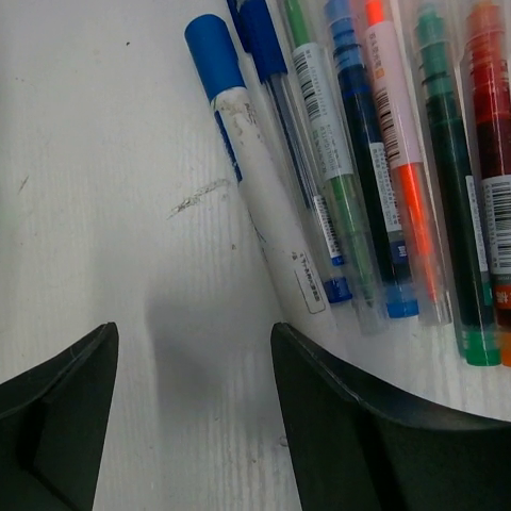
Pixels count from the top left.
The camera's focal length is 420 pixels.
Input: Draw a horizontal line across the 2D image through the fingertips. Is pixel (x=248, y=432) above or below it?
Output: Pixel (x=248, y=432) appears below the fingertips in the 2D image.
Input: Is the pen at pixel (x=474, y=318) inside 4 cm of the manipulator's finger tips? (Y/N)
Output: N
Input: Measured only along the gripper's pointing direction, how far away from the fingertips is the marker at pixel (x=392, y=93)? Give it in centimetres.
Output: Something like 5 cm.
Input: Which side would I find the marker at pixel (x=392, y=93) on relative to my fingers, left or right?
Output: Right, as far as I can tell.
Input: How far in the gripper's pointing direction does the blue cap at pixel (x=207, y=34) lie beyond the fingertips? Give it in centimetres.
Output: Around 8 cm to go.
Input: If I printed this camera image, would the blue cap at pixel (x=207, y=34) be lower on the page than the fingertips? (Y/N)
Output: N.
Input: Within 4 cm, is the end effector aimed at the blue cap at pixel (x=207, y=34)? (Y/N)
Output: N
